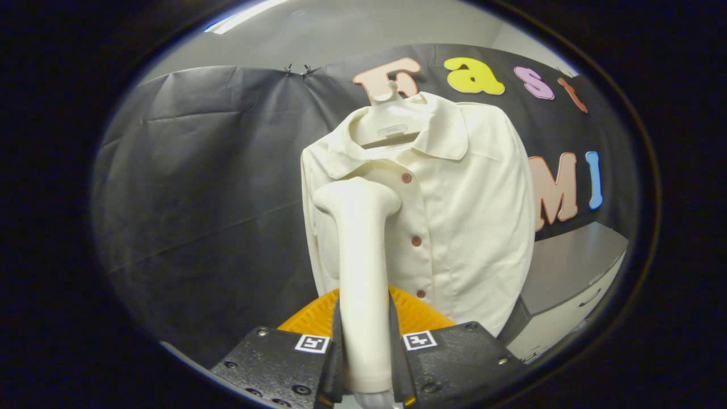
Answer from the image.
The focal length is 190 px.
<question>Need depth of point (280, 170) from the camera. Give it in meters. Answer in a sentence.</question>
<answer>Relative to the camera, point (280, 170) sits at a depth of 0.501m.</answer>
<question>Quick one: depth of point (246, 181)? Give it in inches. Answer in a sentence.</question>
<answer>Point (246, 181) lies at roughly 16.6in from the camera.</answer>
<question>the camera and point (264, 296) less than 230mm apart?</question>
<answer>no</answer>
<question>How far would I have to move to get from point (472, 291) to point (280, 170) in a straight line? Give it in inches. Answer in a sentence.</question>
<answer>Point (472, 291) and point (280, 170) are 22.7in apart.</answer>
